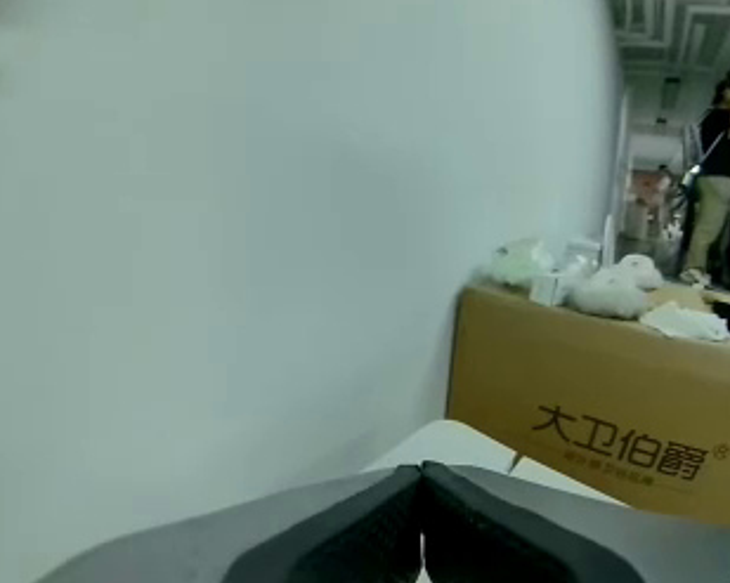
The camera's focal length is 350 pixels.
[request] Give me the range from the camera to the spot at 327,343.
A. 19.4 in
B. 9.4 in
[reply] A.
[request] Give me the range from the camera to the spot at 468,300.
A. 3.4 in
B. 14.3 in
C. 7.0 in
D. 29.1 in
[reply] D.
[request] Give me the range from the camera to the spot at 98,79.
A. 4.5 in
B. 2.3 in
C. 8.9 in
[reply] C.
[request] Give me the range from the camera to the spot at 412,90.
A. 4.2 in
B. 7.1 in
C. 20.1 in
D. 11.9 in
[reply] C.
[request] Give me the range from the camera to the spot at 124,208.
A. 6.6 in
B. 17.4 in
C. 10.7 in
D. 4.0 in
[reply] C.
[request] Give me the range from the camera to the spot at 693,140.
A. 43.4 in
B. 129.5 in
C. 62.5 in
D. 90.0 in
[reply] D.
